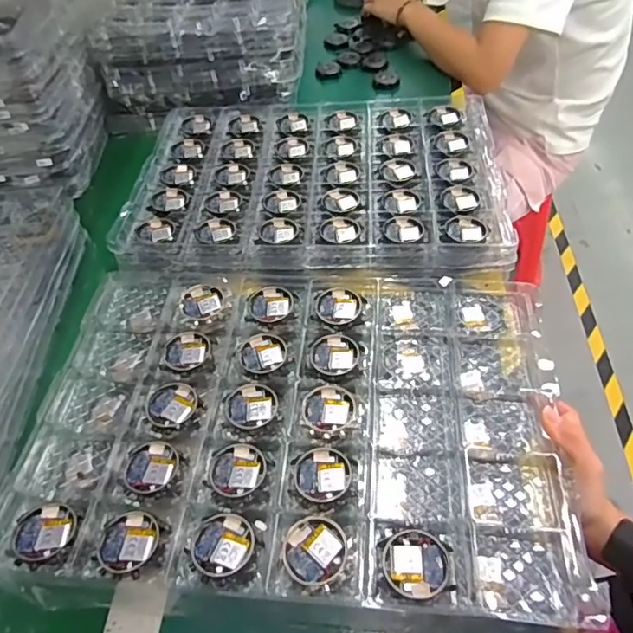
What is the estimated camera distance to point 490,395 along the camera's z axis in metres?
0.466

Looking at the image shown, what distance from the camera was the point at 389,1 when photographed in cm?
96.7

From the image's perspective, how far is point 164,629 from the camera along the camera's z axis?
1.241ft

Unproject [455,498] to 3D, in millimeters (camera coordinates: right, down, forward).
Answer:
(112, 146, 418)

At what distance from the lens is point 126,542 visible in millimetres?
379

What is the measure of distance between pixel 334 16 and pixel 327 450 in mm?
961

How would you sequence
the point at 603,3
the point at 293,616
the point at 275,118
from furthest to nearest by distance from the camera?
the point at 603,3 > the point at 275,118 > the point at 293,616

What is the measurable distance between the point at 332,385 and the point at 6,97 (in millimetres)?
518

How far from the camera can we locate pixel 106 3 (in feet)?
2.771

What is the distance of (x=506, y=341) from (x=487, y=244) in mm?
123

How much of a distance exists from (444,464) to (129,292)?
35.9cm

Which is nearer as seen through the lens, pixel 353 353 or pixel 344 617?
pixel 344 617

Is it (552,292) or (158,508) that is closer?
(158,508)

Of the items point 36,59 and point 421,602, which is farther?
point 36,59

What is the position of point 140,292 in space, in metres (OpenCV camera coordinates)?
(-0.186, -0.025, 0.556)

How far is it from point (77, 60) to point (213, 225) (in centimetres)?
35.0

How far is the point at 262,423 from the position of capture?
441mm

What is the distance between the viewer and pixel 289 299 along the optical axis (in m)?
0.528

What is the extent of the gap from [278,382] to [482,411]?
0.182 metres

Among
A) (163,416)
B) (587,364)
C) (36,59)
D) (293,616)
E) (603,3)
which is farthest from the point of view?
(587,364)

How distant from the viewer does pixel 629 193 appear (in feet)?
6.470

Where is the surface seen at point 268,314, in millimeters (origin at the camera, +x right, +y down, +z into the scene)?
(-48, -1, 515)

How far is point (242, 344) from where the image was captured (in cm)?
49.8
